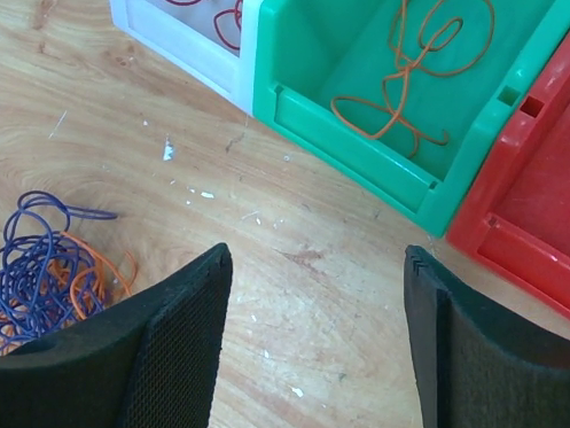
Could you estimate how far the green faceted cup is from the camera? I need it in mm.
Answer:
no green faceted cup in view
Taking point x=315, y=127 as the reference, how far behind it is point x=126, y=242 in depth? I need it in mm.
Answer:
77
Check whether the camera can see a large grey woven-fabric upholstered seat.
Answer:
nope
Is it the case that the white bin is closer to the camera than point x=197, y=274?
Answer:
nope
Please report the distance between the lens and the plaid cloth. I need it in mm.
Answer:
can't see any plaid cloth
